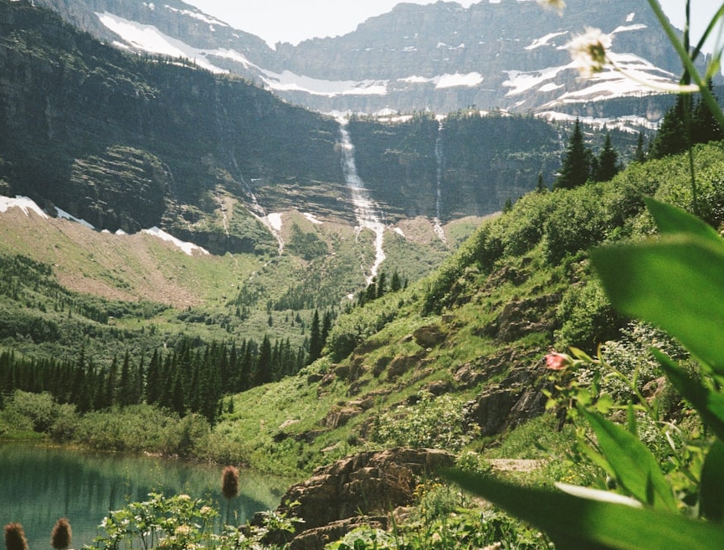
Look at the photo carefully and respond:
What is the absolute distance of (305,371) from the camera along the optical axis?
47971 millimetres

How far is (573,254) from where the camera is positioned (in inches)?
768

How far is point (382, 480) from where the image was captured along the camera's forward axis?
9479 mm

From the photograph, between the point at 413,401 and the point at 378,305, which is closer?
the point at 413,401

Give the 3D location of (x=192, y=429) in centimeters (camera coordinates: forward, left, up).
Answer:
(4552, 1324, -1216)

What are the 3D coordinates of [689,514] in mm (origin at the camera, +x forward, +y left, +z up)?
(538, -320, -233)

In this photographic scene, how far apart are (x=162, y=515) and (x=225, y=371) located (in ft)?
207

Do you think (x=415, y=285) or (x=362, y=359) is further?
(x=415, y=285)

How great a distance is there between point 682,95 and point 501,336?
20565 millimetres

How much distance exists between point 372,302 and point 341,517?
32.1m

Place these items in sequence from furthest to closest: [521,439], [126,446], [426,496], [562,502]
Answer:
[126,446], [521,439], [426,496], [562,502]

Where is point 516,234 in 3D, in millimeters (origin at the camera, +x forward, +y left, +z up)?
(25267, -7070, 1842)

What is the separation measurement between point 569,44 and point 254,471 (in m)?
39.0

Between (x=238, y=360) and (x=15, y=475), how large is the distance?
32.5m

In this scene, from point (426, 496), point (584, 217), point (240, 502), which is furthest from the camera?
point (240, 502)

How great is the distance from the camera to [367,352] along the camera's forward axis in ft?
106

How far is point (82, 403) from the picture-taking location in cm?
5593

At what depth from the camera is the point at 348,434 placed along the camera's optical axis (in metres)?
27.0

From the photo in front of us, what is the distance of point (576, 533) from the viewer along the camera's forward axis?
20 centimetres

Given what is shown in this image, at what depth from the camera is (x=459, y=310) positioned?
26.4m

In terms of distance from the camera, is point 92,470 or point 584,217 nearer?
point 584,217

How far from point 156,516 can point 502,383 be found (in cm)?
1410

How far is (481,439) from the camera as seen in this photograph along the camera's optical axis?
53.9 ft
